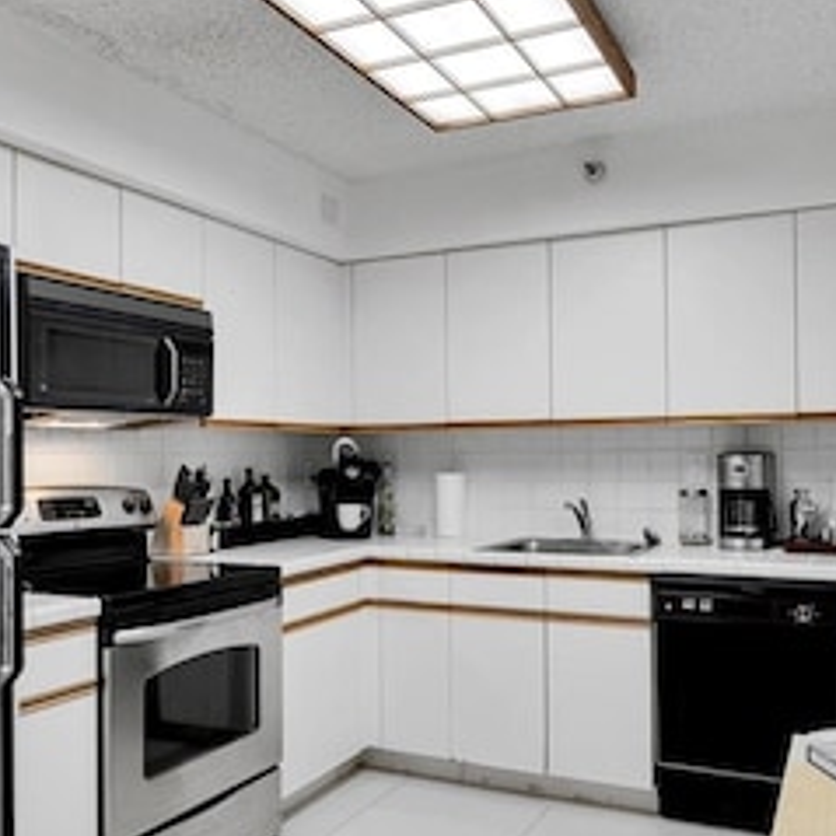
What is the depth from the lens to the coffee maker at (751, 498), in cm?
351.1
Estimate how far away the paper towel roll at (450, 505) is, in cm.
399.2
